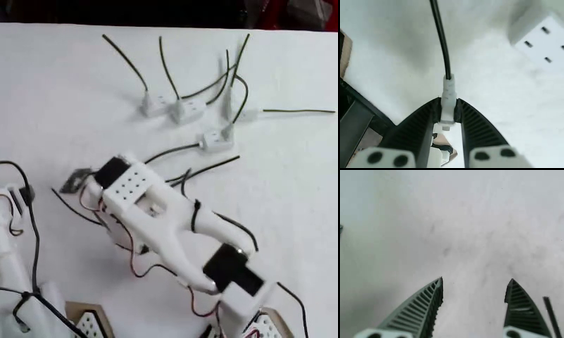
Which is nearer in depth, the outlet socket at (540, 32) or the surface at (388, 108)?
The outlet socket at (540, 32)
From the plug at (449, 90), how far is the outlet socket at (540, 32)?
7.3 cm
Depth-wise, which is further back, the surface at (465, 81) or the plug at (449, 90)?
The surface at (465, 81)
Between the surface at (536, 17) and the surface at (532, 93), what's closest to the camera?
The surface at (536, 17)
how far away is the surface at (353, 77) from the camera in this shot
18.1 cm
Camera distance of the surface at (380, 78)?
17.8 cm
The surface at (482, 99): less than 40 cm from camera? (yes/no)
Yes
